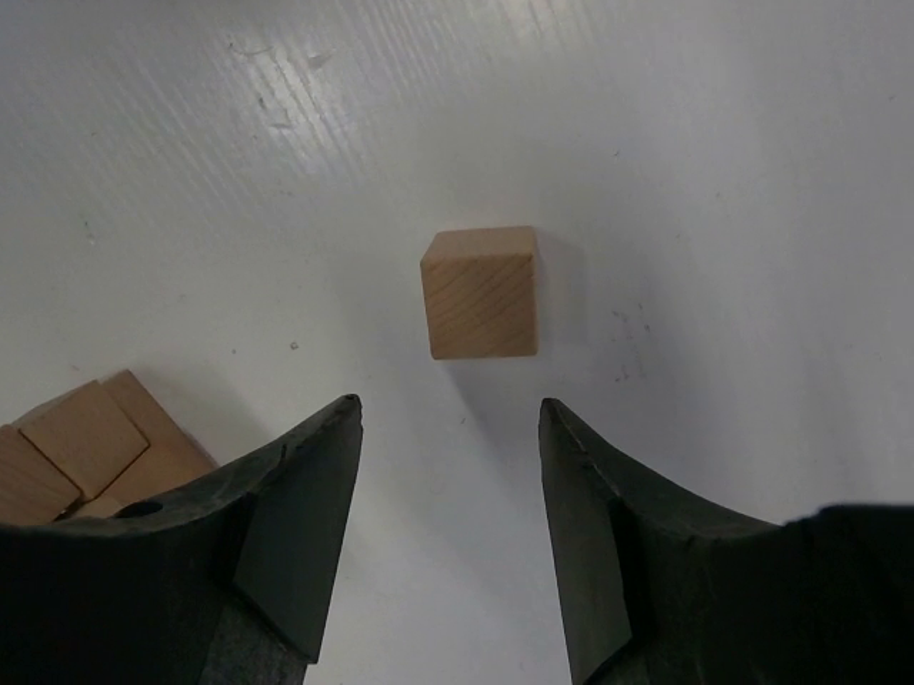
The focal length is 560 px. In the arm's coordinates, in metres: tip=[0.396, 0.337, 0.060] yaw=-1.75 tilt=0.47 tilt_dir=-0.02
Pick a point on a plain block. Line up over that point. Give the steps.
Plain block: at (83, 434)
Where the gripper would land: (464, 344)
Error right in the picture ≈ -0.121 m
Error up in the picture ≈ -0.023 m
Picture right, in the arm's axes = (cos(yaw), sin(yaw)) = (cos(-1.75), sin(-1.75)) = (-0.178, -0.984)
Picture up, in the arm's axes = (-sin(yaw), cos(yaw)) = (0.984, -0.178)
Move = error right · picture right + error up · picture up = -0.121 · (-0.178, -0.984) + (-0.023) · (0.984, -0.178) = (-0.001, 0.123) m
Target = tip + move = (0.396, 0.337) + (-0.001, 0.123) = (0.395, 0.460) m
Distance to move = √((-0.001)² + 0.123²) = 0.123 m
Lined up to begin with (within 0.02 m)? 0.123 ≥ 0.02, so no
